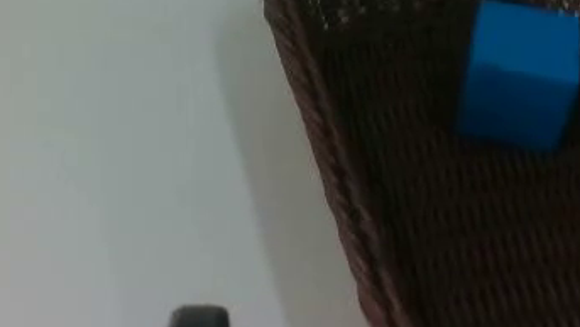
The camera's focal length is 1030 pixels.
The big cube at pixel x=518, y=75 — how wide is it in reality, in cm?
Something like 5.1 cm.
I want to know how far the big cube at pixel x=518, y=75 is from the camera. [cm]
48.8 cm from the camera.
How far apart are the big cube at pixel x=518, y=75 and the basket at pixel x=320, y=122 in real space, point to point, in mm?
Looks like 100 mm.
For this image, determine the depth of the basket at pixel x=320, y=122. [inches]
The camera is 18.2 in from the basket at pixel x=320, y=122.
